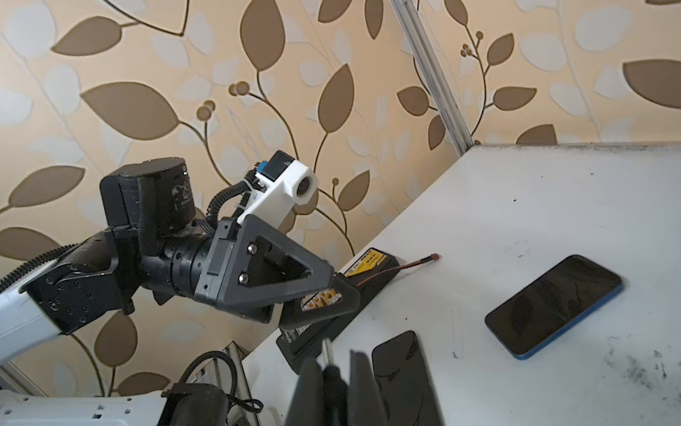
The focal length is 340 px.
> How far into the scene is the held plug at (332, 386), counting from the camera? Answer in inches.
4
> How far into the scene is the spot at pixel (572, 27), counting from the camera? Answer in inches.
21
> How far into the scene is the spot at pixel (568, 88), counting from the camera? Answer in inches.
24
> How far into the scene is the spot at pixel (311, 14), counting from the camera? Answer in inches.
28
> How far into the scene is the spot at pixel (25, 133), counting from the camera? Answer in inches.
21
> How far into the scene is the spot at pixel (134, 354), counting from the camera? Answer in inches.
27
